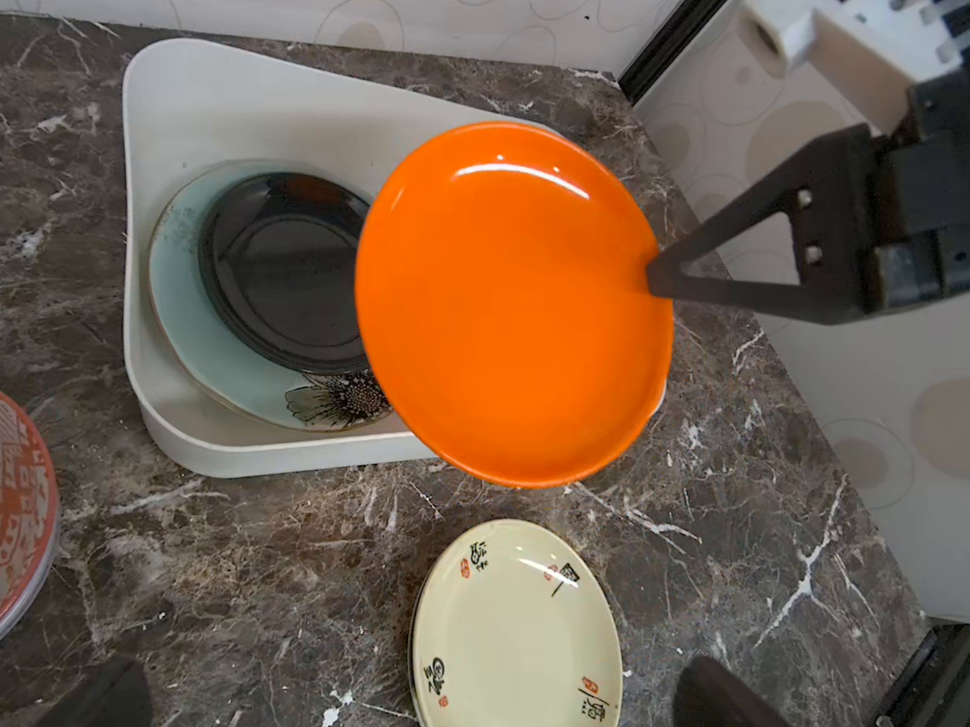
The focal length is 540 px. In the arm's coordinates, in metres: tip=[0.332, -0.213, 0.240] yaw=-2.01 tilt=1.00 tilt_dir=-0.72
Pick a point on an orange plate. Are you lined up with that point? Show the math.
Orange plate: pixel (515, 327)
Spot straight below the gripper: (229, 691)
Error right in the image ≈ 0.088 m
Error up in the image ≈ 0.137 m
Image right, in the arm's axes = (cos(yaw), sin(yaw)) = (cos(-2.01), sin(-2.01)) = (-0.425, -0.905)
Image up, in the arm's axes = (-sin(yaw), cos(yaw)) = (0.905, -0.425)
Move = error right * image right + error up * image up = 0.088 * (-0.425, -0.905) + 0.137 * (0.905, -0.425) = (0.087, -0.138) m
Goal = tip + move = (0.332, -0.213) + (0.087, -0.138) = (0.419, -0.351) m
Distance to move = sqrt(0.087^2 + (-0.138)^2) = 0.163 m
Lined up (within 0.02 m)? 0.163 >= 0.02, so no
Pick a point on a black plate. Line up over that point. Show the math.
Black plate: pixel (286, 220)
Spot straight below the gripper: (229, 691)
Error right in the image ≈ -0.004 m
Error up in the image ≈ 0.277 m
Image right, in the arm's axes = (cos(yaw), sin(yaw)) = (cos(-2.01), sin(-2.01)) = (-0.425, -0.905)
Image up, in the arm's axes = (-sin(yaw), cos(yaw)) = (0.905, -0.425)
Move = error right * image right + error up * image up = -0.004 * (-0.425, -0.905) + 0.277 * (0.905, -0.425) = (0.252, -0.114) m
Goal = tip + move = (0.332, -0.213) + (0.252, -0.114) = (0.584, -0.327) m
Distance to move = sqrt(0.252^2 + (-0.114)^2) = 0.277 m
Lined up to begin with (within 0.02 m)? 0.277 >= 0.02, so no
